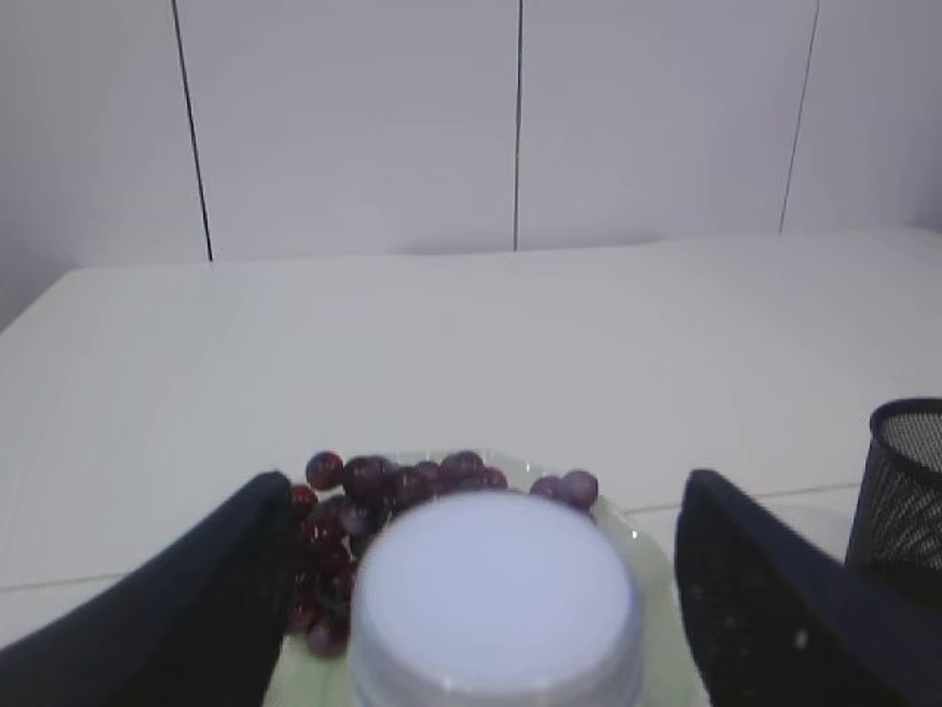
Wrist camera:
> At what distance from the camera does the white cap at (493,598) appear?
The camera's distance to the white cap at (493,598) comes out to 8.7 centimetres.
